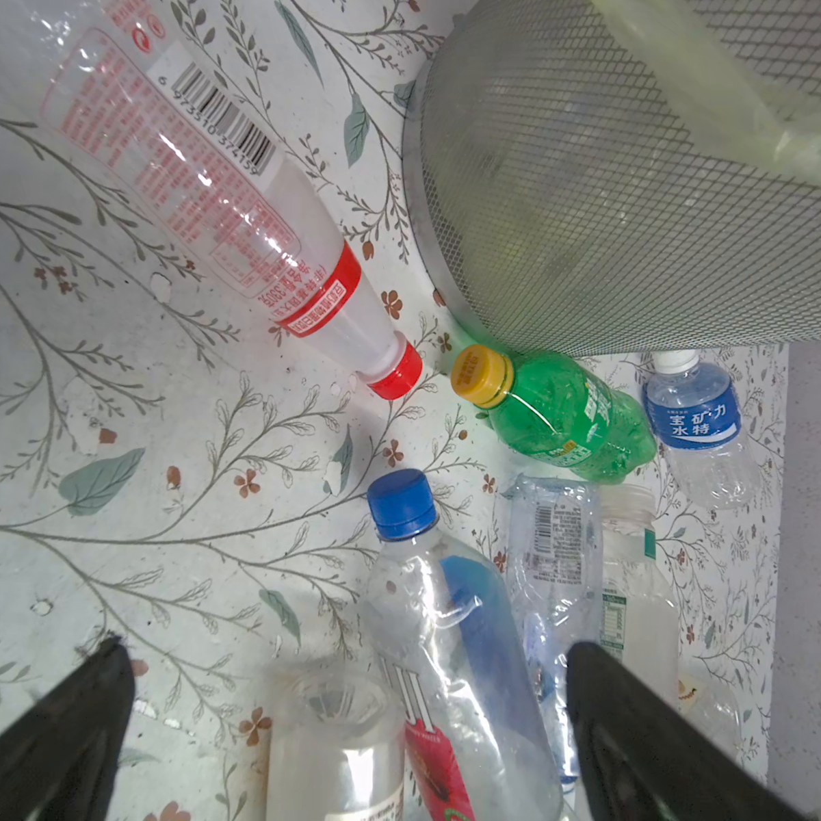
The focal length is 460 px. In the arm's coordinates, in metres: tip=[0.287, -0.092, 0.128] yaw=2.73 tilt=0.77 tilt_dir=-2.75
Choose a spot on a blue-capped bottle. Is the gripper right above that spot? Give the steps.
Blue-capped bottle: pixel (447, 640)
Spot straight below the gripper: (201, 548)
Error right in the picture ≈ 0.090 m
Error up in the picture ≈ -0.039 m
Picture right, in the arm's axes = (cos(yaw), sin(yaw)) = (cos(2.73), sin(2.73)) = (-0.916, 0.400)
Picture up, in the arm's axes = (-sin(yaw), cos(yaw)) = (-0.400, -0.916)
Move = error right × picture right + error up × picture up = 0.090 × (-0.916, 0.400) + (-0.039) × (-0.400, -0.916) = (-0.067, 0.072) m
New position = tip + move = (0.287, -0.092) + (-0.067, 0.072) = (0.220, -0.020) m
Length of the move = √((-0.067)² + 0.072²) = 0.098 m
Lined up (within 0.02 m)? 0.098 ≥ 0.02, so no
